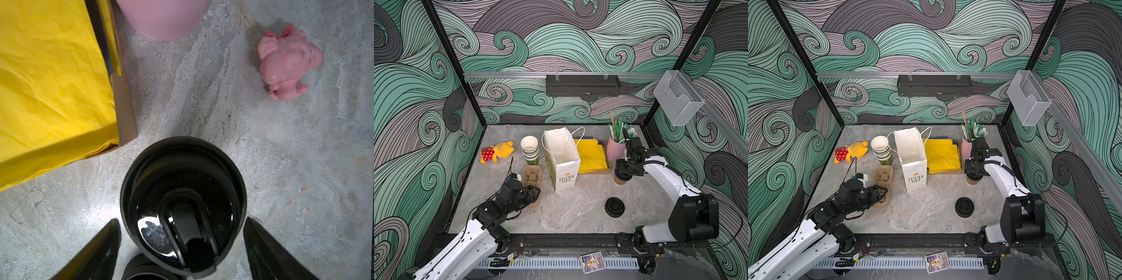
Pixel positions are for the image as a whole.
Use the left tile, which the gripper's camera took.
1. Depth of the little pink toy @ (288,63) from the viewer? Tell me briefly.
Somewhere near 14.8 cm.
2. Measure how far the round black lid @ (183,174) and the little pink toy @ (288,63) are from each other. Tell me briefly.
14.1 cm or so.
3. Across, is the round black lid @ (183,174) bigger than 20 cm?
No.
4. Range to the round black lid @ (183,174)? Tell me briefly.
The camera is 9.3 cm from the round black lid @ (183,174).
